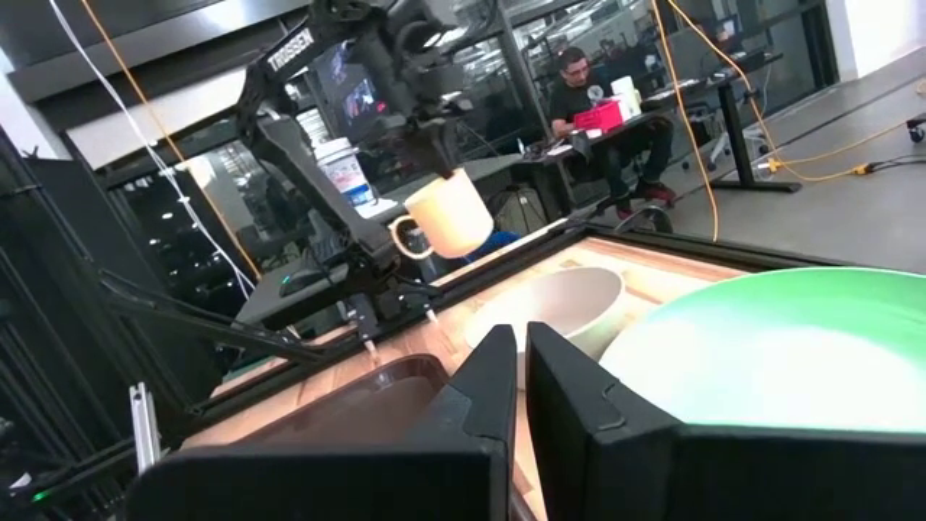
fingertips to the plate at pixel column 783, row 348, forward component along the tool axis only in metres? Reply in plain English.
Measured along the approach axis, the fingertips are short of the plate by 0.236 metres.
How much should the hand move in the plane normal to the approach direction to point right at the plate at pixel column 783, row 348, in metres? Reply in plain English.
To center the plate at pixel column 783, row 348 on the tool axis, the gripper moves 0.242 metres right and 0.144 metres down.
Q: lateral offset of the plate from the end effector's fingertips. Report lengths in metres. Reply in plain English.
Relative to the jaws, the side-to-side position of the plate is 0.242 metres right.
